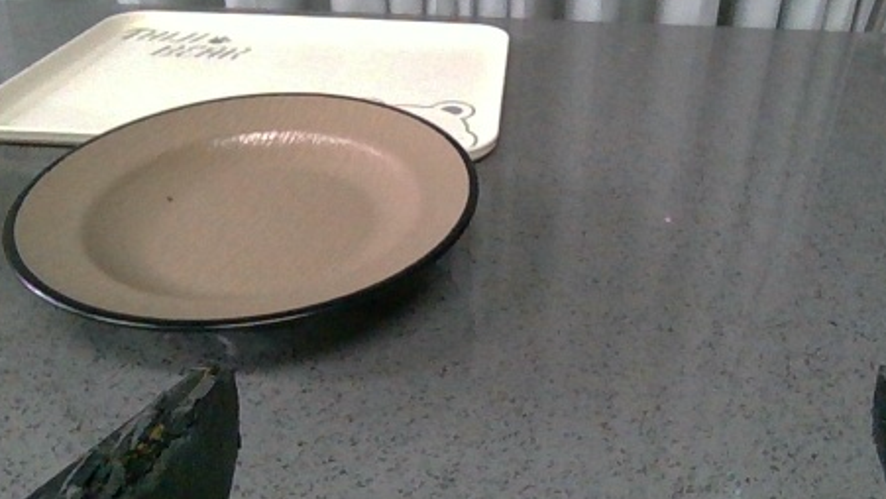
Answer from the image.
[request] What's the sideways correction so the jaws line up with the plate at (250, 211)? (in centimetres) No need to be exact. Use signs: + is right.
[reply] -13
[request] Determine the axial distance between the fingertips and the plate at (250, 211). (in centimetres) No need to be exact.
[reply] 29
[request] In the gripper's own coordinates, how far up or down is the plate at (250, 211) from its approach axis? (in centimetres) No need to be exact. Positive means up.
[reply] -14
